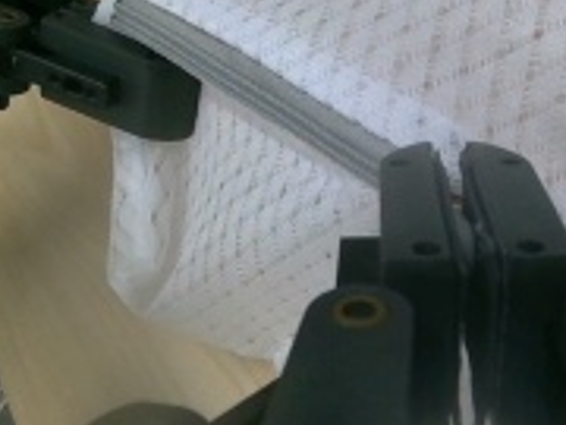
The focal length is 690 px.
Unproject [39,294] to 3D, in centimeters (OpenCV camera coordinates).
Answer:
(-9.5, 3.2, 29.2)

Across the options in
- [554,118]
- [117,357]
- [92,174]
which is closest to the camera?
[554,118]

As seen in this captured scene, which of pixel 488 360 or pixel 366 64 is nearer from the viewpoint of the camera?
pixel 488 360

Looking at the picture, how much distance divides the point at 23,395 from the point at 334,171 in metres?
0.200

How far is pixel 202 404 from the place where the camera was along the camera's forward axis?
0.218 m

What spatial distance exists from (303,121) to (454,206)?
0.162ft

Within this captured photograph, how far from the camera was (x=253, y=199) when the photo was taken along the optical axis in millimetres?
154

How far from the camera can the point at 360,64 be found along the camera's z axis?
0.135m

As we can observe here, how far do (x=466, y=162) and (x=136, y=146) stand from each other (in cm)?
9.7

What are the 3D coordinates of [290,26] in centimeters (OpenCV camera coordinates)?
(0.2, -3.9, 14.2)

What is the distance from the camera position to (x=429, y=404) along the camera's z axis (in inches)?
2.95

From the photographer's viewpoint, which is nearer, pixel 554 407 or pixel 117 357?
pixel 554 407

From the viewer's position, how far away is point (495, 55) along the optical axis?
0.138 metres

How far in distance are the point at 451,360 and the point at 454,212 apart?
21 mm

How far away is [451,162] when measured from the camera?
10.3 centimetres

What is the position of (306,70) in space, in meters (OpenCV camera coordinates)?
(0.005, -0.028, 0.134)

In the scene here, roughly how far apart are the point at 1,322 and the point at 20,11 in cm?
17.2

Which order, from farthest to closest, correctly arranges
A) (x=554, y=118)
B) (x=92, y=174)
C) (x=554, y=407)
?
(x=92, y=174)
(x=554, y=118)
(x=554, y=407)

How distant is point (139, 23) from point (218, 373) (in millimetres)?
111

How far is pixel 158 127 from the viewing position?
0.163 meters

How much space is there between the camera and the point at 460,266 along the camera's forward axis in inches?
3.12

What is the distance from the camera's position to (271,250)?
15.4 centimetres

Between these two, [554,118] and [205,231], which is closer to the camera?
[554,118]
